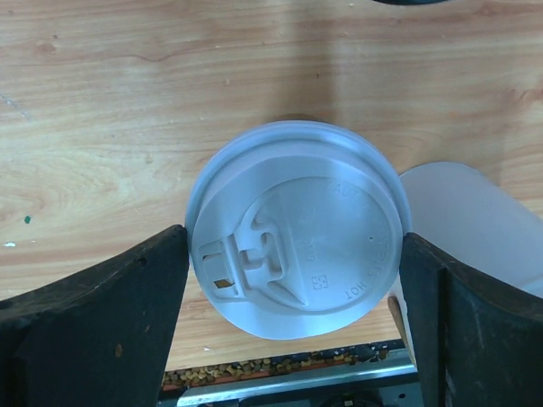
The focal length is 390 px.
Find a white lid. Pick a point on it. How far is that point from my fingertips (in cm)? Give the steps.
Where the fingertips would meet: pixel (293, 236), depth ≈ 14.9 cm
White lid: pixel (298, 217), depth ≈ 13.3 cm
Forward = object depth - fingertip depth = 13.3 - 14.9 = -1.6 cm
Right of the fingertips ≈ 0.2 cm
Down from the fingertips ≈ -0.8 cm
Total distance = √(forward² + right² + down²) = √((-1.6)² + 0.2² + (-0.8)²) = 1.8 cm
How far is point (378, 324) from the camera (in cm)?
32.8
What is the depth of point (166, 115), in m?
0.243
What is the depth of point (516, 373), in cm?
6.3
